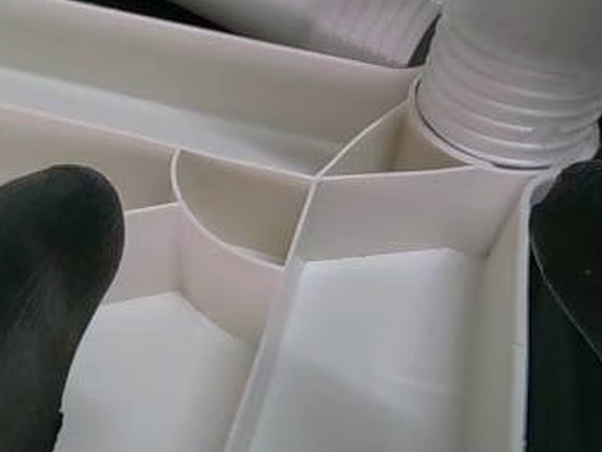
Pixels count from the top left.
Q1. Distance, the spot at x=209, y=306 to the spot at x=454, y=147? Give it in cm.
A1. 8.1

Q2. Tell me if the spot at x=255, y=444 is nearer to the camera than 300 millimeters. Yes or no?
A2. Yes

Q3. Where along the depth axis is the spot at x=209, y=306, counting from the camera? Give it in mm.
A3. 196

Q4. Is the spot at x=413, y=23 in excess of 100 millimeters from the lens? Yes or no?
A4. Yes

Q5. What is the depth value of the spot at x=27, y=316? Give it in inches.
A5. 2.8

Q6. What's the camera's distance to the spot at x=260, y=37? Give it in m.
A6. 0.267

